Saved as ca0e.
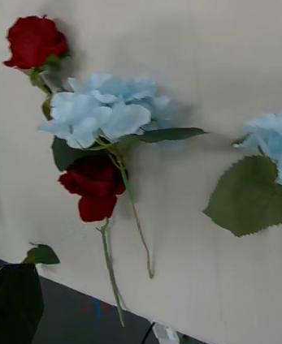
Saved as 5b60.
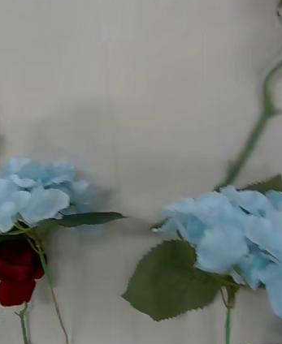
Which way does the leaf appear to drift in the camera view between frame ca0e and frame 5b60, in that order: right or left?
left
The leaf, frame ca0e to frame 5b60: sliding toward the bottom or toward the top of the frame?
toward the bottom
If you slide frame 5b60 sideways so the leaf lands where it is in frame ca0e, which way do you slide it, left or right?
right
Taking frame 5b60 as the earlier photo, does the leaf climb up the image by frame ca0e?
yes
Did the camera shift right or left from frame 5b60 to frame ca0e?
left
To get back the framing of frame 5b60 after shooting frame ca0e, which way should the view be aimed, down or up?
up
